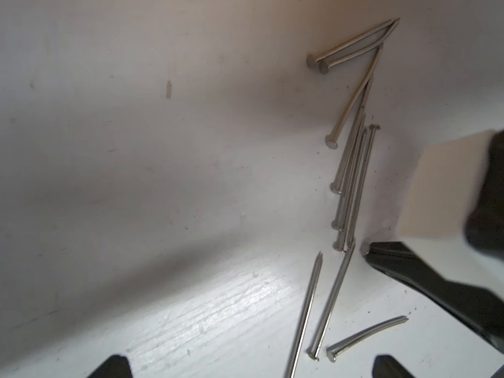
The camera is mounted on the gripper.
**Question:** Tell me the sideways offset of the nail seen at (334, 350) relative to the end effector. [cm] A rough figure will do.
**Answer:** 5cm to the right

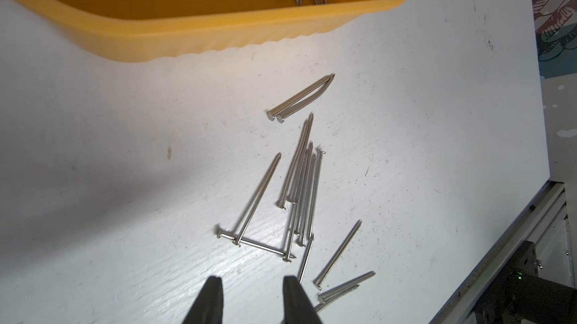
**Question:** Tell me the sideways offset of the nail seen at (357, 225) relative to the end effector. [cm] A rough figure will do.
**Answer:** 10cm to the right

